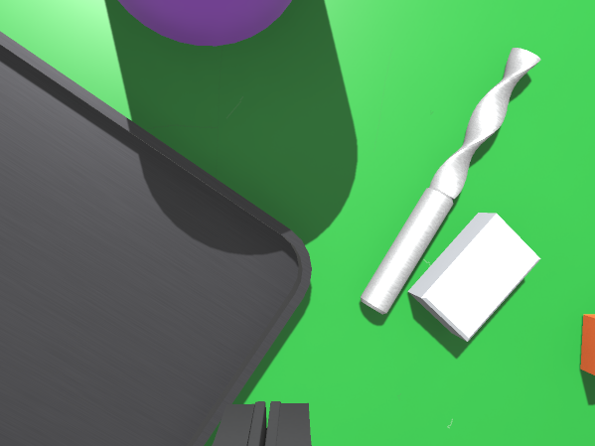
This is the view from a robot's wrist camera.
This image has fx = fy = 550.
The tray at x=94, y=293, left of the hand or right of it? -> Left
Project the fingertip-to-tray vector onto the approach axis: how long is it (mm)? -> 85 mm
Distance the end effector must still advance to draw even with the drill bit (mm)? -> 107 mm
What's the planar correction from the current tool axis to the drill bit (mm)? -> Right by 60 mm and up by 32 mm
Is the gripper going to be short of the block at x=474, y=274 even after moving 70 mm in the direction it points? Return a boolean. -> True
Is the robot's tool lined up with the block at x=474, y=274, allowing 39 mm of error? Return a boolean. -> False
